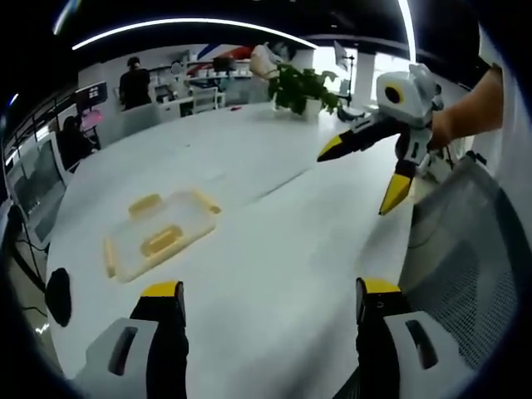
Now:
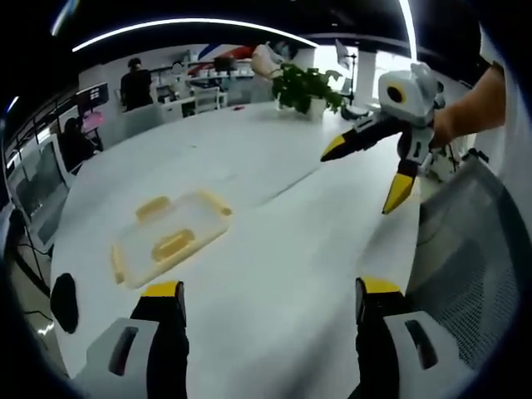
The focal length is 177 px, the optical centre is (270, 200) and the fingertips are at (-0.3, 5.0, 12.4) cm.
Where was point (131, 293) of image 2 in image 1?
[122, 287]
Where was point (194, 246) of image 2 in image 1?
[183, 242]
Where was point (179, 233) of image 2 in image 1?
[167, 230]
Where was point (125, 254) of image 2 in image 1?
[117, 250]
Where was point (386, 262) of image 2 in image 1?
[383, 264]
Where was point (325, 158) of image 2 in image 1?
[321, 158]
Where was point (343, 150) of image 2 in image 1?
[340, 150]
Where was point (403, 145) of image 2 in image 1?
[401, 146]
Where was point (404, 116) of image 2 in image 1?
[402, 117]
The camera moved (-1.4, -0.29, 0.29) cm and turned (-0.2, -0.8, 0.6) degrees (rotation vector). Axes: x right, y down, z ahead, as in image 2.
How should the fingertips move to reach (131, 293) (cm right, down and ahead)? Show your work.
Match in image 1: (122, 287)
Lens distortion: too large to triangulate
Depth by eye ≈ 14.7 cm
Right of the camera ≈ -17.5 cm
Down from the camera ≈ 11.8 cm
From the fingertips = (right, down, depth) - fingertips = (-17.5, 11.8, 14.7) - (-0.3, 5.0, 12.4) = (-17.2, 6.8, 2.3) cm
Between the fingers? no
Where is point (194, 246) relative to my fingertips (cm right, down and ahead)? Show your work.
Match in image 1: (183, 242)
Lens distortion: too large to triangulate
Depth by eye ≈ 20.7 cm
Right of the camera ≈ -9.7 cm
Down from the camera ≈ 5.9 cm
From the fingertips = (right, down, depth) - fingertips = (-9.7, 5.9, 20.7) - (-0.3, 5.0, 12.4) = (-9.4, 0.9, 8.3) cm
Between the fingers? no
